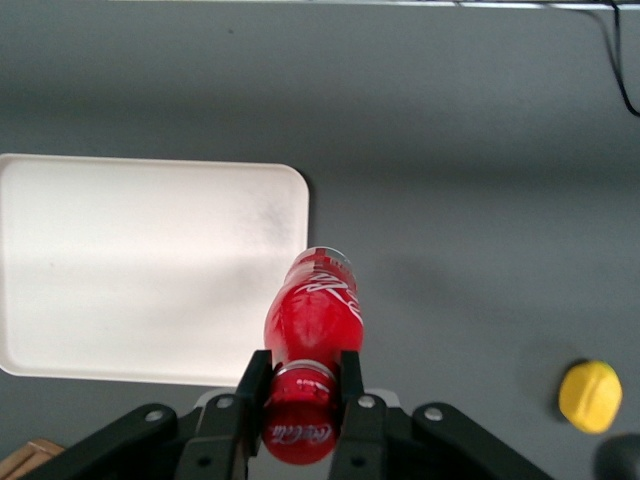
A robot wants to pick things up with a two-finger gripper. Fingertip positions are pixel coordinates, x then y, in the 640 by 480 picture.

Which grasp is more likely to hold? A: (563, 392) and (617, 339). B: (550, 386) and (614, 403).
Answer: B

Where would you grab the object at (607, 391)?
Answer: [[559, 418], [614, 367]]

